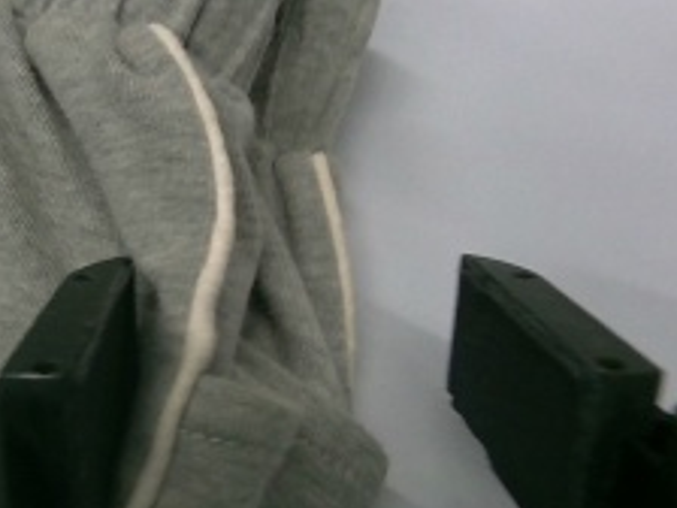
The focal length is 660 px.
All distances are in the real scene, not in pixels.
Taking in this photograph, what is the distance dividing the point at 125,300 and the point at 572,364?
0.052m

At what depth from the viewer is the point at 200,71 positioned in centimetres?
10.2

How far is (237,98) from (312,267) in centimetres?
3.0

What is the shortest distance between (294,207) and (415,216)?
3.8 centimetres

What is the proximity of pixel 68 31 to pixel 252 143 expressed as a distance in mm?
38

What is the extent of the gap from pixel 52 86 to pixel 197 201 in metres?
0.039

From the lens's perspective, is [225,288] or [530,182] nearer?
[225,288]

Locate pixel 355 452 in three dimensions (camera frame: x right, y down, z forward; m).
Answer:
(0.002, 0.025, 0.084)

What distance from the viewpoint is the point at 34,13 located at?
0.115 m

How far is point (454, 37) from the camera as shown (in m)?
0.162

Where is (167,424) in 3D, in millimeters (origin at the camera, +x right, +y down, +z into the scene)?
(-20, 20, 73)

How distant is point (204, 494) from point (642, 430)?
0.047m

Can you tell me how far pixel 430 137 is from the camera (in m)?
0.149

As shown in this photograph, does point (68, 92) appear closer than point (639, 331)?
Yes

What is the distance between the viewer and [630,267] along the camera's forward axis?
0.133m

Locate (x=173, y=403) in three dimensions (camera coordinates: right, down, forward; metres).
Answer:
(-0.019, 0.018, 0.075)

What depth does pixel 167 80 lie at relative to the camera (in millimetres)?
98

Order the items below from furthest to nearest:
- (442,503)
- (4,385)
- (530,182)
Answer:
(530,182)
(442,503)
(4,385)

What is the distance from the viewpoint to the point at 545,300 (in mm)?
85

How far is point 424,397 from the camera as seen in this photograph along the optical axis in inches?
4.84

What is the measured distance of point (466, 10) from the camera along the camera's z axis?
0.544ft

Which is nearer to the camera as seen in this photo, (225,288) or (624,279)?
(225,288)

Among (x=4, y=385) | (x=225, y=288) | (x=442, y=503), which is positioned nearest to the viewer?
(x=4, y=385)
